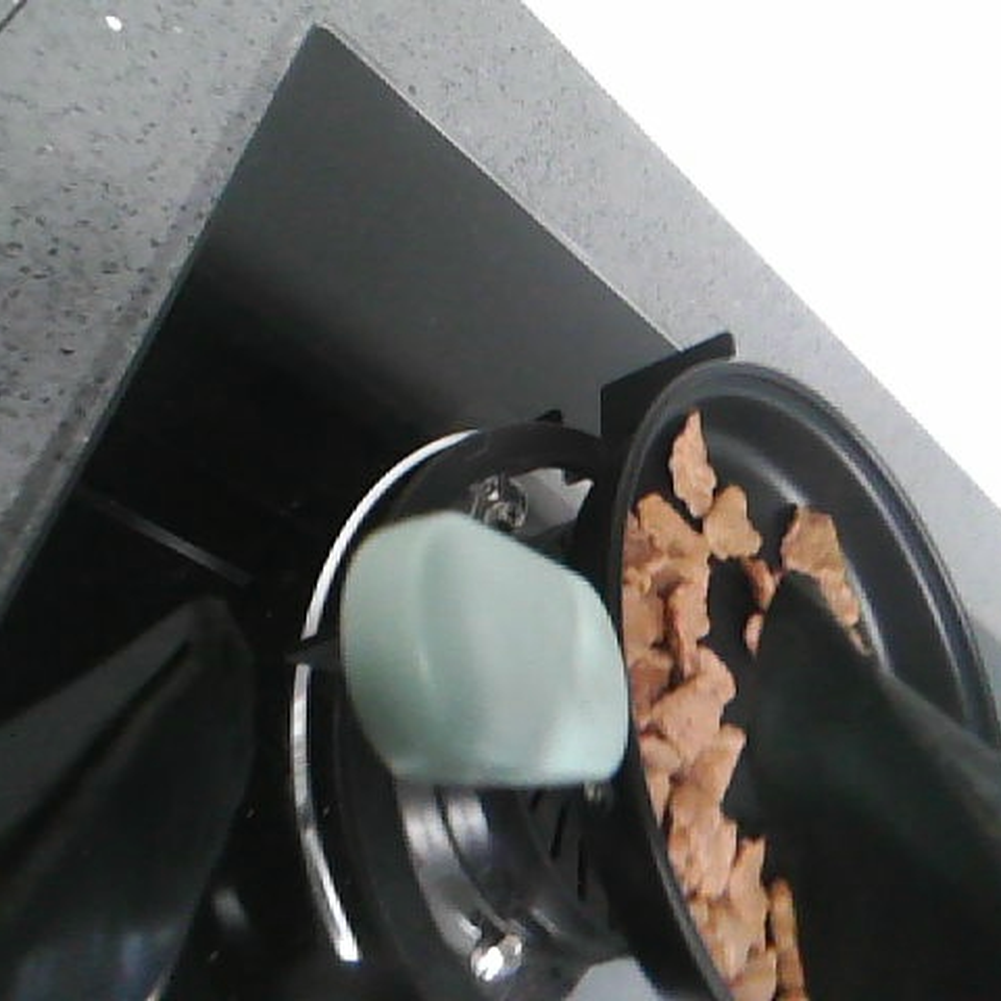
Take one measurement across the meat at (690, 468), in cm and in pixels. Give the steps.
Actual size ~ 2.2 cm
Opposite edges: (681, 431), (703, 516)
Apparent size = sqrt((703 - 681)**2 + (516 - 431)**2) = 88 px
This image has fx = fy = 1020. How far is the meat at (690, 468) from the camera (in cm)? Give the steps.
Depth = focal length * actual size / apparent size = 1020 * 2.2 / 88 = 25.5 cm
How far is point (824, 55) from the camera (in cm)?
40.5
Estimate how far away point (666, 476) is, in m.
0.251
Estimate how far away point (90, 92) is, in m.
0.252
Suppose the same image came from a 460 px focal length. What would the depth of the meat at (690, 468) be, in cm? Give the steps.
Depth = focal length * actual size / apparent size = 460 * 2.2 / 88 = 11.5 cm
